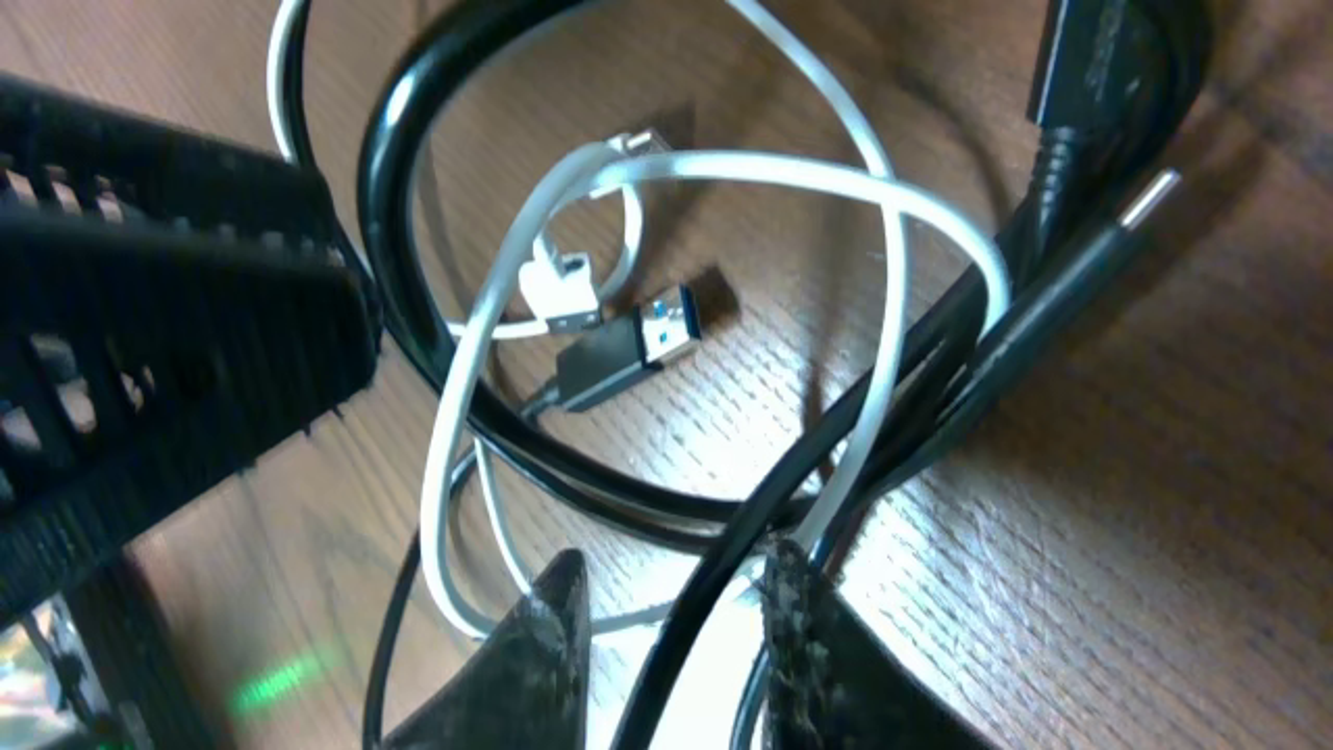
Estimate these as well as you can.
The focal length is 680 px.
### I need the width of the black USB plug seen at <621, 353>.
About 0.5 inches, judging by the image.

